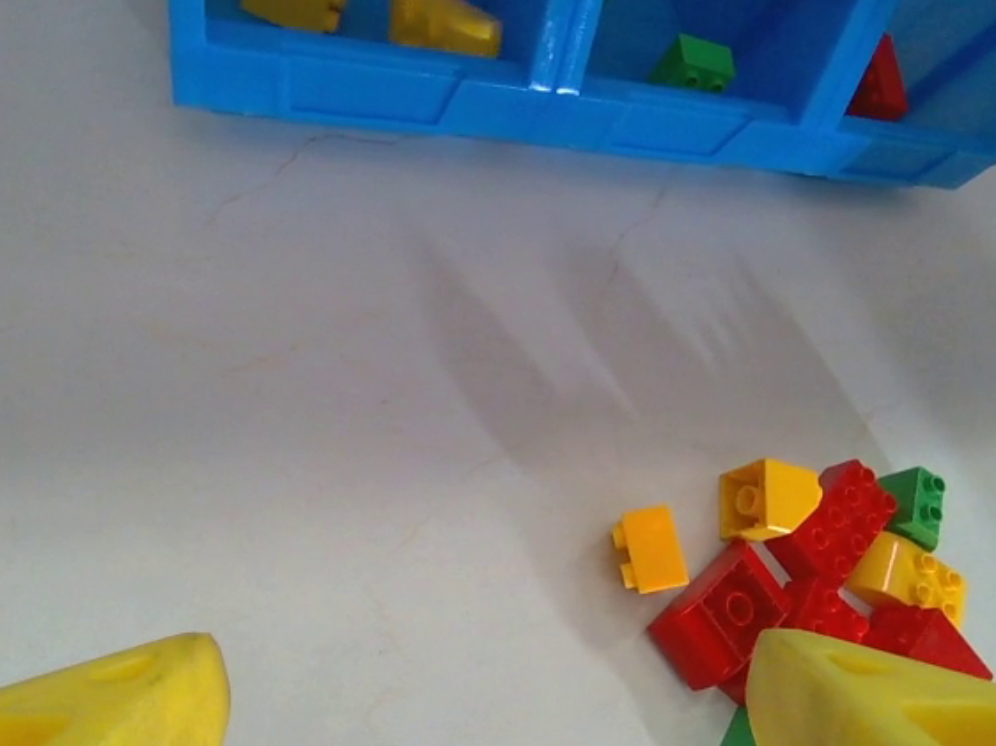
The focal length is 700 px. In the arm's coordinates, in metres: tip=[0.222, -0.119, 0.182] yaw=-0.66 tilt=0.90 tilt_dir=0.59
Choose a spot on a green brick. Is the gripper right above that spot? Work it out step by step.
Green brick: pixel (918, 489)
Spot straight below the gripper: (311, 687)
Error right in the image: about 0.274 m
Error up in the image: about 0.085 m
Image right, in the arm's axes = (cos(yaw), sin(yaw)) = (cos(-0.66), sin(-0.66)) = (0.790, -0.613)
Image up, in the arm's axes = (-sin(yaw), cos(yaw)) = (0.613, 0.790)
Move = error right * image right + error up * image up = 0.274 * (0.790, -0.613) + 0.085 * (0.613, 0.790) = (0.269, -0.101) m
Target = tip + move = (0.222, -0.119) + (0.269, -0.101) = (0.491, -0.220) m
Distance to move = sqrt(0.269^2 + (-0.101)^2) = 0.287 m
Lined up (within 0.02 m)? 0.287 >= 0.02, so no
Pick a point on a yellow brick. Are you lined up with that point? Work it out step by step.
Yellow brick: pixel (768, 497)
Spot straight below the gripper: (311, 687)
Error right in the image: about 0.181 m
Error up in the image: about 0.073 m
Image right, in the arm's axes = (cos(yaw), sin(yaw)) = (cos(-0.66), sin(-0.66)) = (0.790, -0.613)
Image up, in the arm's axes = (-sin(yaw), cos(yaw)) = (0.613, 0.790)
Move = error right * image right + error up * image up = 0.181 * (0.790, -0.613) + 0.073 * (0.613, 0.790) = (0.188, -0.053) m
Target = tip + move = (0.222, -0.119) + (0.188, -0.053) = (0.410, -0.172) m
Distance to move = sqrt(0.188^2 + (-0.053)^2) = 0.195 m
Lined up (within 0.02 m)? 0.195 >= 0.02, so no
